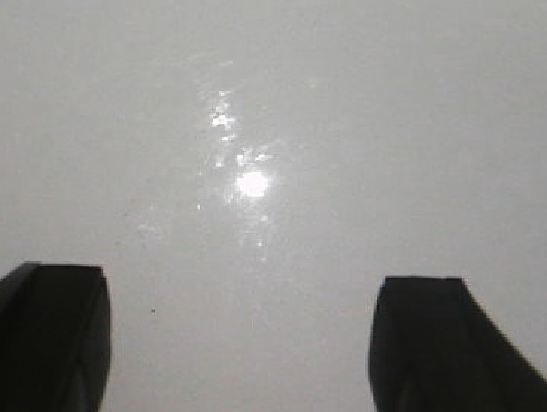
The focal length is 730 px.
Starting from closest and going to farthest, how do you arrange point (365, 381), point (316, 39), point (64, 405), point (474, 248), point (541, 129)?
point (64, 405) < point (365, 381) < point (474, 248) < point (541, 129) < point (316, 39)

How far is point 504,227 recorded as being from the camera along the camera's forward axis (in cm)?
46.4

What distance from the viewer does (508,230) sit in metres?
0.462

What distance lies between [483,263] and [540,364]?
65mm

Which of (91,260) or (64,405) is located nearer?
(64,405)

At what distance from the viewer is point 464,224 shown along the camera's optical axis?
18.33 inches

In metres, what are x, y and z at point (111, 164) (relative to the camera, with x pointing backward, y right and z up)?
(-0.502, -0.113, 0.028)

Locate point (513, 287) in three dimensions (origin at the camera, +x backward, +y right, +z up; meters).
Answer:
(-0.445, 0.142, -0.047)

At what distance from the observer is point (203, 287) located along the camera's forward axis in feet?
1.496

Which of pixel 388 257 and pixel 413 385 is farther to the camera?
pixel 388 257

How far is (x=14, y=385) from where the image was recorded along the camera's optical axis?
9.1 centimetres

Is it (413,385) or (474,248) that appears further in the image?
(474,248)

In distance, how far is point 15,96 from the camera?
0.535 m

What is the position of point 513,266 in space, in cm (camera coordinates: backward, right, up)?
(-45.1, 14.4, -3.6)

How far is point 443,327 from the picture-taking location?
103 millimetres

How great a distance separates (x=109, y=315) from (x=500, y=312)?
0.357 metres

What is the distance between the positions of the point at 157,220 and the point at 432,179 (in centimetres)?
18.2

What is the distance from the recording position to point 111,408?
426 mm

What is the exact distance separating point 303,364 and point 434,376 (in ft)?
1.131

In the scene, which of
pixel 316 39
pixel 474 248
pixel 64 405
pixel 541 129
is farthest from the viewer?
pixel 316 39

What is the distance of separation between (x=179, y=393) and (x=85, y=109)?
219 mm

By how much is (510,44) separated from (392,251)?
18.8 cm

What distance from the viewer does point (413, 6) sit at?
55.2 centimetres
